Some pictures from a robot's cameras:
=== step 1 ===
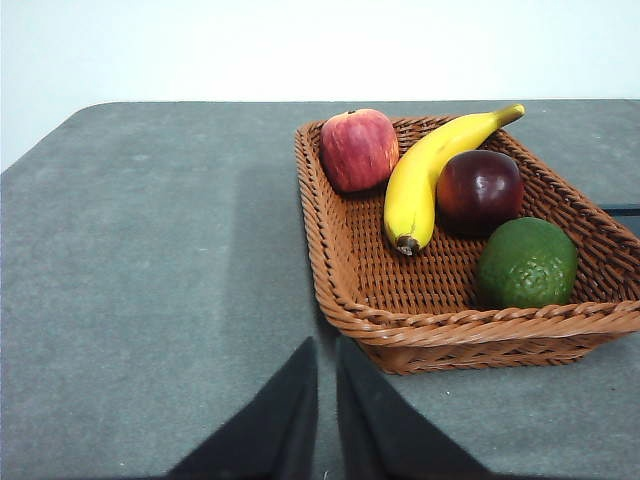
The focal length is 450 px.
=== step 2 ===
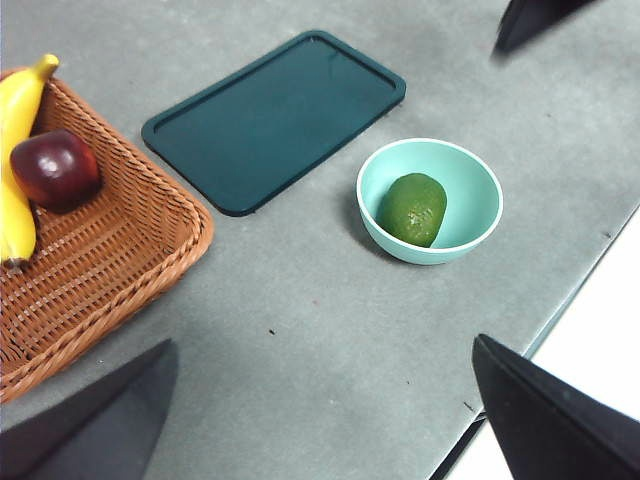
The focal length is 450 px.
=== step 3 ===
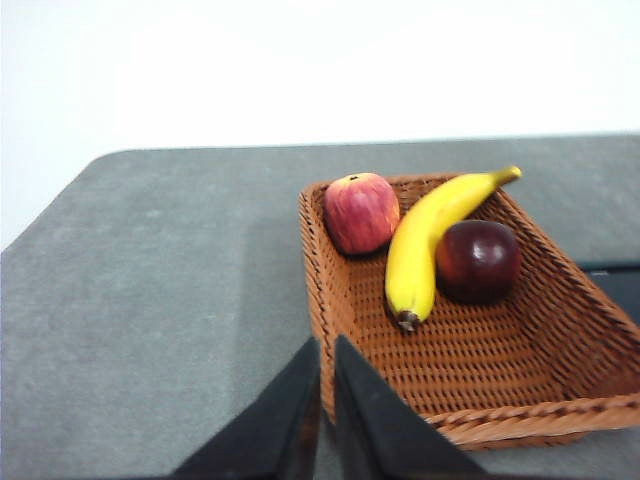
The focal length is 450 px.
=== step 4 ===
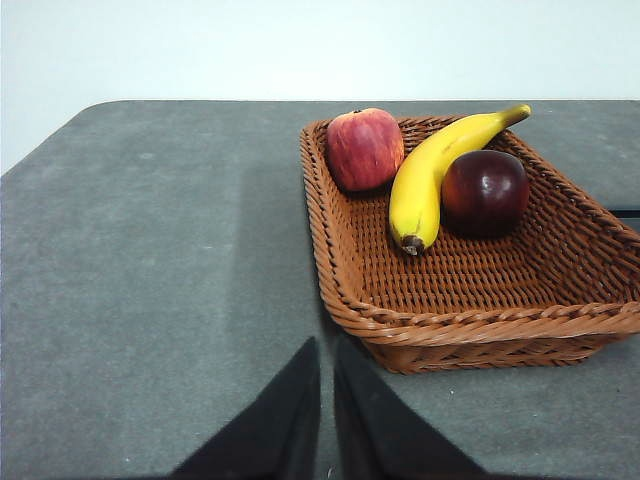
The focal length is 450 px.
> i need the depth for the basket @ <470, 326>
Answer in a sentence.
The distance between the lens and the basket @ <470, 326> is 0.212 m.
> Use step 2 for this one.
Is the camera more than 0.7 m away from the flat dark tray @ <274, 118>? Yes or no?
no
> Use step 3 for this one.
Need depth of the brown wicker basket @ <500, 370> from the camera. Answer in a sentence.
The distance between the lens and the brown wicker basket @ <500, 370> is 0.317 m.
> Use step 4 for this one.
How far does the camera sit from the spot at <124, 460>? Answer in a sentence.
The spot at <124, 460> appears at a camera distance of 0.215 m.
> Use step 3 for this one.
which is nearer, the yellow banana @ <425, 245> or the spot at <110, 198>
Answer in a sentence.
When the yellow banana @ <425, 245> and the spot at <110, 198> are compared by distance to the camera, the closer is the yellow banana @ <425, 245>.
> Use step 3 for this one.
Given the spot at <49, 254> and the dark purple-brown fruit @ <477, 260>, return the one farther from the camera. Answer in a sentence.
Seen from the camera, of the spot at <49, 254> and the dark purple-brown fruit @ <477, 260> the further one is the spot at <49, 254>.
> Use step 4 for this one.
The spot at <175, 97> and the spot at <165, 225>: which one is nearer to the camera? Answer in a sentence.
Looking at the spot at <175, 97> and the spot at <165, 225>, the camera sits closer to the spot at <165, 225>.
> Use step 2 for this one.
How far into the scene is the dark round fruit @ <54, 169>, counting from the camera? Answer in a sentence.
Seen from the camera, the dark round fruit @ <54, 169> lies at a depth of 0.368 m.
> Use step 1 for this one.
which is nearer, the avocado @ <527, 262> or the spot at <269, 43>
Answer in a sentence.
Between the avocado @ <527, 262> and the spot at <269, 43>, the one closer to the camera is the avocado @ <527, 262>.
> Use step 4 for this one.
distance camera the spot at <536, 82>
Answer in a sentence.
The camera's distance to the spot at <536, 82> comes out to 0.732 m.
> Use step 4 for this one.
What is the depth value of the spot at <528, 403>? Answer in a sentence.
The range from the camera to the spot at <528, 403> is 0.248 m.
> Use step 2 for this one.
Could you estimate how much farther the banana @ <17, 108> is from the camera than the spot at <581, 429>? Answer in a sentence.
The depth gap between the spot at <581, 429> and the farther banana @ <17, 108> is 0.326 m.
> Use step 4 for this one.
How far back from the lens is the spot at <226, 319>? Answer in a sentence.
The camera sees the spot at <226, 319> at a depth of 0.297 m.
